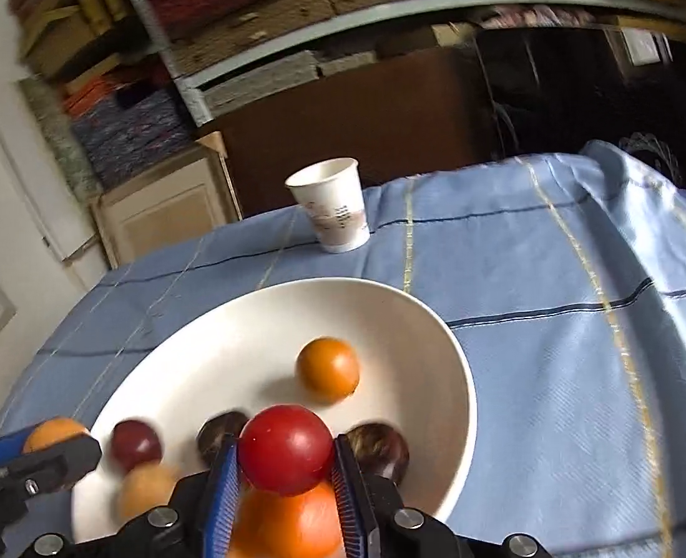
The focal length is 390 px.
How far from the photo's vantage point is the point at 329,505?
0.134 meters

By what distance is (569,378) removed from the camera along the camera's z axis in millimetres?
198

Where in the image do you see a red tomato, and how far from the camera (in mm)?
(285, 449), 100 mm

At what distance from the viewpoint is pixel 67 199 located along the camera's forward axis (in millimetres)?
1280

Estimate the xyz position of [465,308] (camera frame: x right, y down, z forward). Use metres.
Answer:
(0.092, 0.020, 0.276)

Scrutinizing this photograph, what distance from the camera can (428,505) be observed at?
0.134 m

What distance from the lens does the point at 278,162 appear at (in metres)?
1.218

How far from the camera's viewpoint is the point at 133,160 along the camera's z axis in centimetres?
137.6

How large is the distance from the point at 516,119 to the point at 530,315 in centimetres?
93.4

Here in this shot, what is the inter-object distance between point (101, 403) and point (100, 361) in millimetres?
87

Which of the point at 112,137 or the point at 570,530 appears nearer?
the point at 570,530

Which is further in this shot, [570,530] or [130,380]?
[130,380]

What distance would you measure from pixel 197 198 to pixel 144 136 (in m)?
0.403

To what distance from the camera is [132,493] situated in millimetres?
163

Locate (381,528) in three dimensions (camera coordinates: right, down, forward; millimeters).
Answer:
(11, 55, 73)

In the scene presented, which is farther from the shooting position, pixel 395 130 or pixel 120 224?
pixel 120 224

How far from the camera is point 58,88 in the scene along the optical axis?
3.977 ft

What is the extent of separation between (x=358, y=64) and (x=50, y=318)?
4.645ft
